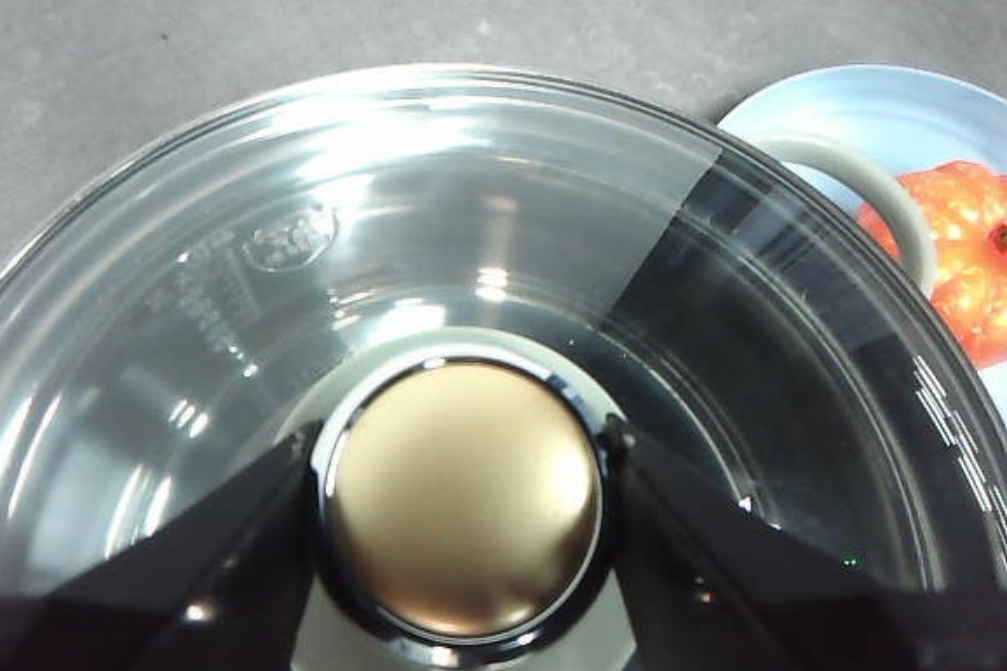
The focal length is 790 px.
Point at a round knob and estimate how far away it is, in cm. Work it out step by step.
Pixel: (467, 497)
Edges: (441, 634), (492, 364)
Span in pixels = √((492 − 441)² + (634 − 364)²) = 275 px
Physical span ≈ 3.8 cm
Distance from the camera = focal length × physical span / span in pixels = 790 × 3.8 / 275 = 10.9 cm
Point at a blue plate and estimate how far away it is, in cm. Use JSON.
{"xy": [915, 119], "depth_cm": 37.3}
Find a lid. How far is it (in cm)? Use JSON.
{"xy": [338, 218], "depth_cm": 21.8}
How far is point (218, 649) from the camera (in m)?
0.09
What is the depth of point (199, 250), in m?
0.21
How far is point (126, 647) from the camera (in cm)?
7.3
